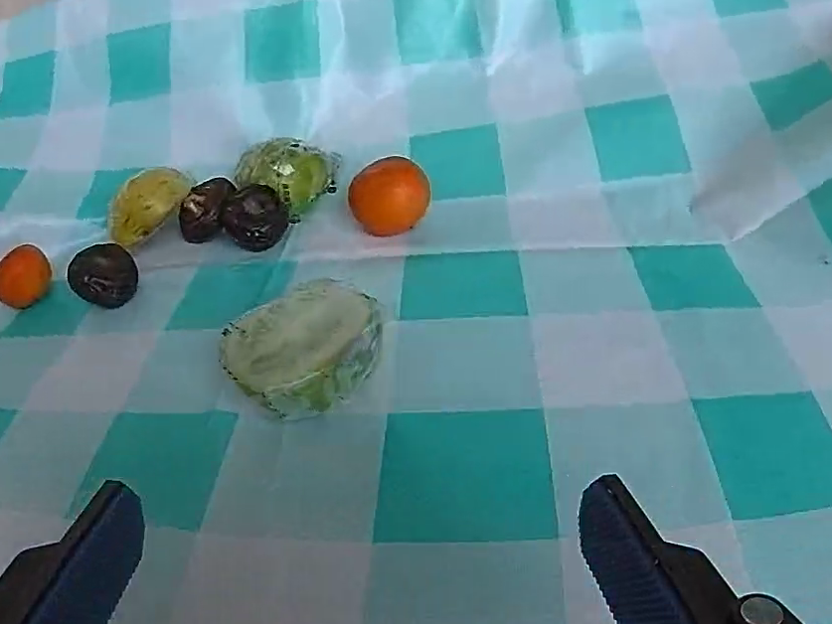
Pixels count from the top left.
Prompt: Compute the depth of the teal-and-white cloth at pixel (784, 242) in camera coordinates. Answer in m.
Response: About 0.262 meters.

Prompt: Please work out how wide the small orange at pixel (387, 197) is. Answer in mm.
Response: Approximately 44 millimeters.

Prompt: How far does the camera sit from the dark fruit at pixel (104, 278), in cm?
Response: 30.4 centimeters or so.

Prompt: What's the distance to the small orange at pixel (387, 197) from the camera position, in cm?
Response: Close to 31.8 centimeters.

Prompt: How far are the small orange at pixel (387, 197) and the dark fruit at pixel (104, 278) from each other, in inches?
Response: Around 6.1 inches, point to point.

